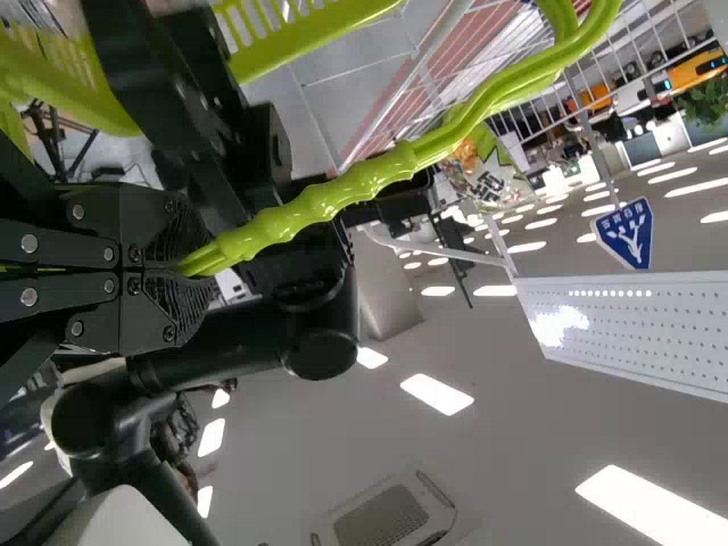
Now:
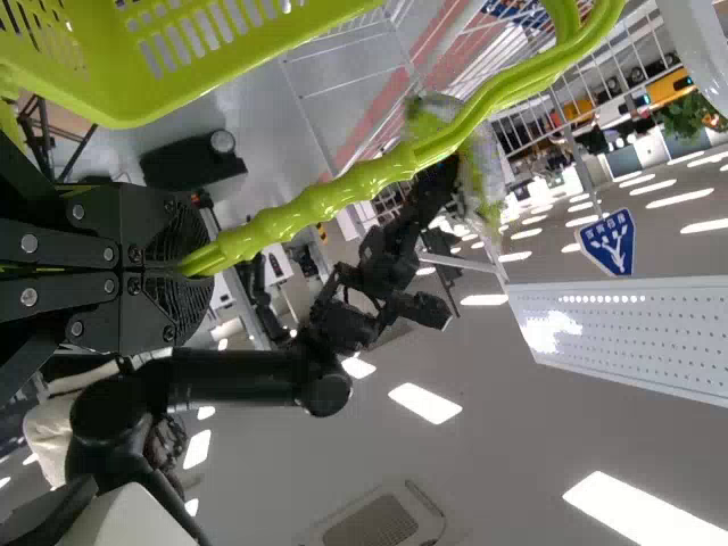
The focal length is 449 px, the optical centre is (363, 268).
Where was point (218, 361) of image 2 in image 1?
moved
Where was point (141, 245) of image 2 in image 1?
on the gripper
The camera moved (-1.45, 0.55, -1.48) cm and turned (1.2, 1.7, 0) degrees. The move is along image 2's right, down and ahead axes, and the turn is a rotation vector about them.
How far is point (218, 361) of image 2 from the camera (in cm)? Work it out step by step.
Match in image 1: it moved, so can't triangulate
Depth ≈ 57.3 cm
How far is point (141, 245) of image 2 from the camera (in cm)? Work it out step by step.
Match in image 1: it moves with the camera, so can't triangulate
Depth ≈ 15.7 cm
